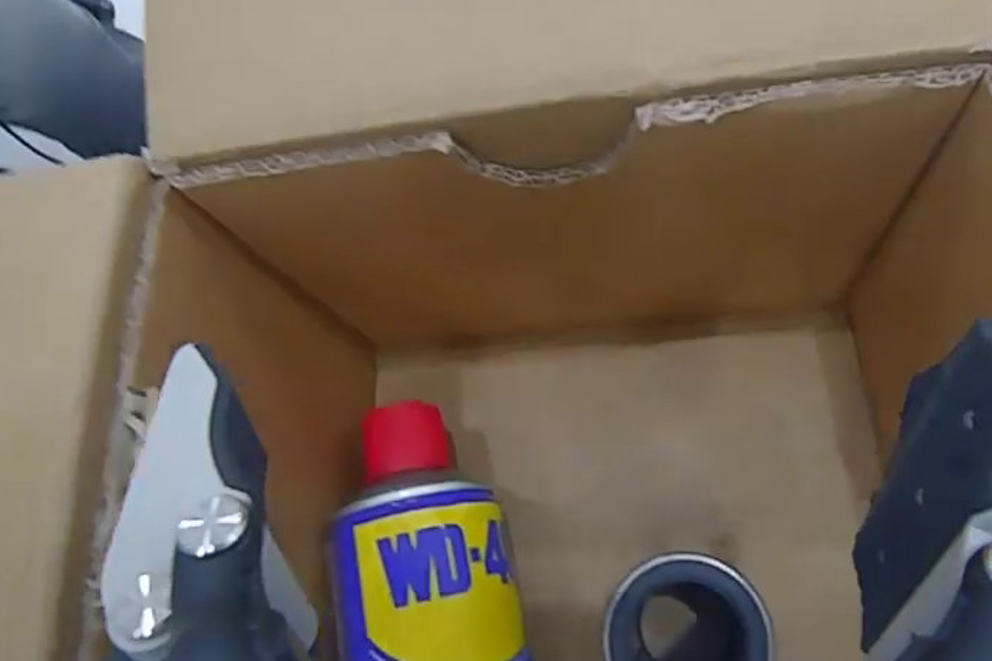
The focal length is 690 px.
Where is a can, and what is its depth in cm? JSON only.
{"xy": [432, 604], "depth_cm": 22.1}
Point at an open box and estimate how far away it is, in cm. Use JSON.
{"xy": [575, 258], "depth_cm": 24.3}
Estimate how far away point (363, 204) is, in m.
0.202
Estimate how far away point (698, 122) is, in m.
0.171
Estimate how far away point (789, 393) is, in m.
0.287
